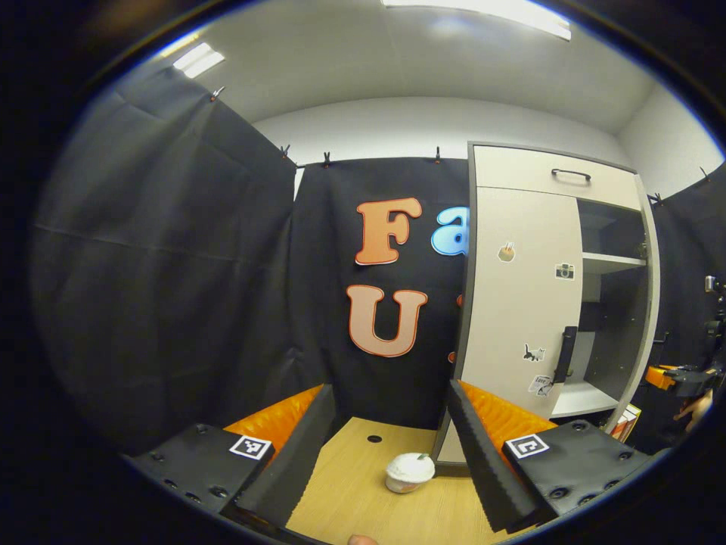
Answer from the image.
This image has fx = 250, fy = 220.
- Please tell me the depth of the shoe cabinet located at (x=519, y=302) as seen from the camera.
- 42.3 cm.
- Find the depth of pixel (x=222, y=169).
- 64.1 cm.
- Tell me if pixel (x=519, y=335) is nearer to the camera than 100 cm.
- Yes.
